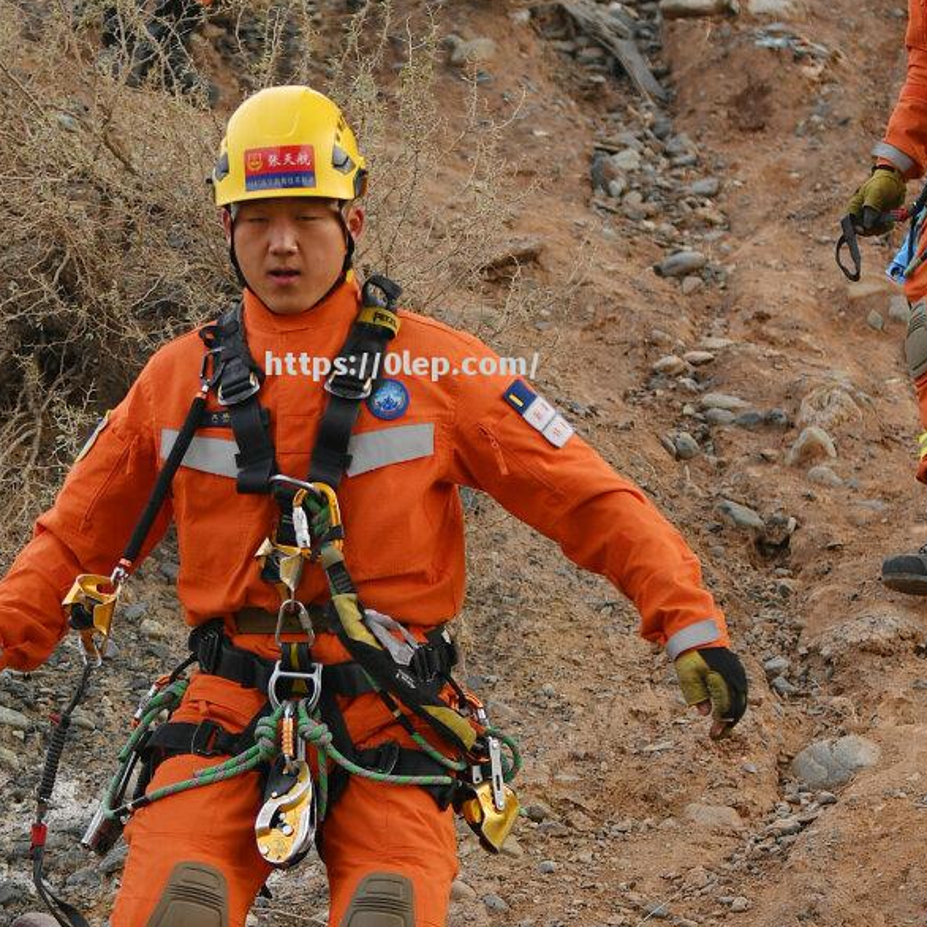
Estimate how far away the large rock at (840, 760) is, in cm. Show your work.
Endpoints: (789, 770), (880, 753)
Real span ≈ 21.5 cm
Span in the image = √((880 − 789)² + (770 − 753)²) = 93 px
Focal length ≈ 2360 px
Distance = focal length × real span ÷ span in the image = 2360 × 21.5 ÷ 93 = 545.6 cm
